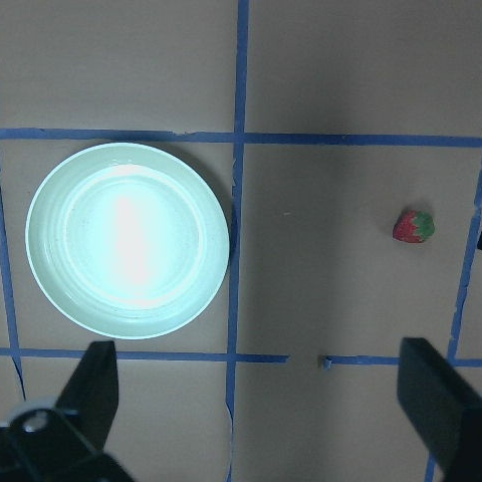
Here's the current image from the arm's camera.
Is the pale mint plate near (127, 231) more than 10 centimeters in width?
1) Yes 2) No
1
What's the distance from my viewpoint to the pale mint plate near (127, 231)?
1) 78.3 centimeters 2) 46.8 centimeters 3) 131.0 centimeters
2
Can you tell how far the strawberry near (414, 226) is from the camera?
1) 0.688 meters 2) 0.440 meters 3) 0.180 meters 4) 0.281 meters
2
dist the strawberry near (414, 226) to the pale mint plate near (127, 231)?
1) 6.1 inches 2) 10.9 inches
2
